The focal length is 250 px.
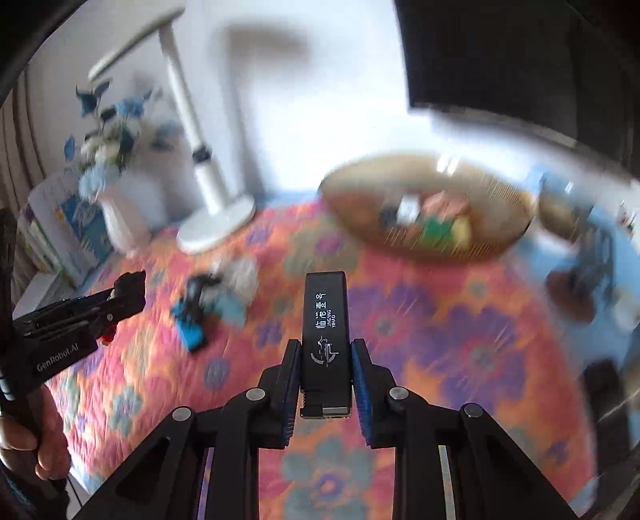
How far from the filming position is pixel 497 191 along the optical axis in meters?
0.271

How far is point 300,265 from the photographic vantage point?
299mm

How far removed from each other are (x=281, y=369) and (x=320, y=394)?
0.079ft

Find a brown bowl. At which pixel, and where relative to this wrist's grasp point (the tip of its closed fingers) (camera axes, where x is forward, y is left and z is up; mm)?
(492, 244), offset (47, -146, 71)

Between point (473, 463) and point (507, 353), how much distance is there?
0.177 metres

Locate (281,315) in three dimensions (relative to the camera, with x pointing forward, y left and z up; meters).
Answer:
(0.247, 0.042, -0.032)

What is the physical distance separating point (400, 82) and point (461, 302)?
39.9cm

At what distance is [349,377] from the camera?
0.108 m

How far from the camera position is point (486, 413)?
6.0 centimetres

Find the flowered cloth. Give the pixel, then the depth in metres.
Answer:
(440, 340), 0.195 metres

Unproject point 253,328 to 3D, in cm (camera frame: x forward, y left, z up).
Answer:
(23.9, 7.0, -4.5)

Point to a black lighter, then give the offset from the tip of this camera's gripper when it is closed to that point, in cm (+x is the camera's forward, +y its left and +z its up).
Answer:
(325, 315), offset (-0.5, 0.0, 2.0)

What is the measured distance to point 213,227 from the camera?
388 millimetres

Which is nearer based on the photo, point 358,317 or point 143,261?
point 358,317

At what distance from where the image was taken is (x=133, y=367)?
21.6cm

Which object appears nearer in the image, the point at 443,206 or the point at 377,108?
the point at 443,206

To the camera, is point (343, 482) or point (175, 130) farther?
point (175, 130)

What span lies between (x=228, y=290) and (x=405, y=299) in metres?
0.192

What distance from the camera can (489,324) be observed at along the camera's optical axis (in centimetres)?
19.5

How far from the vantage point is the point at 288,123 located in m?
0.392
